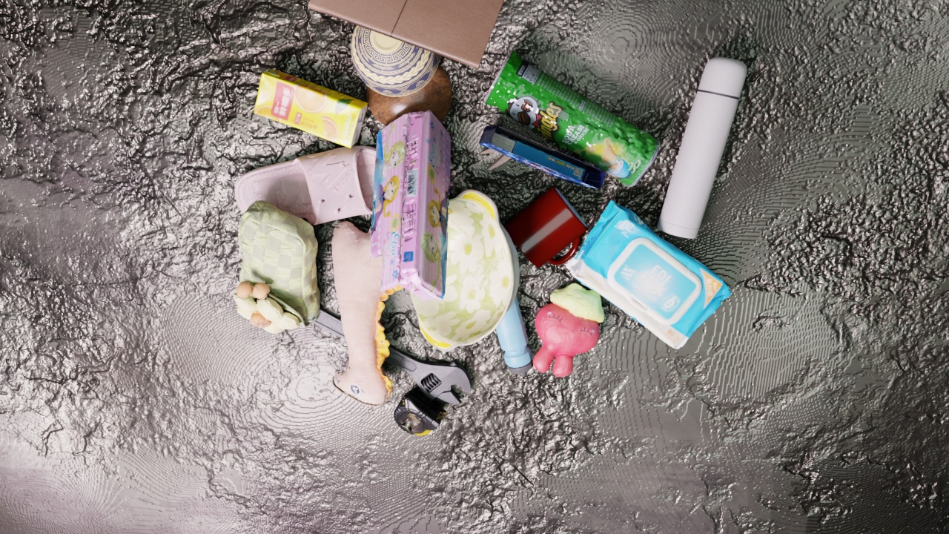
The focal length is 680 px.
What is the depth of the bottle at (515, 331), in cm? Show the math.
Edge pixels: (507, 311), (524, 374)
True size across the line of sight ≈ 9.2 cm
Size in the image = √((524 - 507)² + (374 - 311)²) = 65 px
Distance = focal length · true size / size in the image = 680 · 9.2 / 65 = 96.2 cm
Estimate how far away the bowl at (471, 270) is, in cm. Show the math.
Edge pixels: (492, 201), (434, 347)
True size across the line of sight ≈ 20.8 cm
Size in the image = √((492 - 434)² + (347 - 201)²) = 157 px
Distance = focal length · true size / size in the image = 680 · 20.8 / 157 = 90.1 cm
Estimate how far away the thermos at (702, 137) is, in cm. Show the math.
Edge pixels: (731, 58), (675, 236)
True size across the line of sight ≈ 23.8 cm
Size in the image = √((731 - 675)² + (236 - 58)²) = 187 px
Distance = focal length · true size / size in the image = 680 · 23.8 / 187 = 86.5 cm
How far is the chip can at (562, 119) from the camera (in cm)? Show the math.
Edge pixels: (497, 76), (648, 167)
True size across the line of sight ≈ 22.3 cm
Size in the image = √((648 - 497)² + (167 - 76)²) = 176 px
Distance = focal length · true size / size in the image = 680 · 22.3 / 176 = 86.2 cm
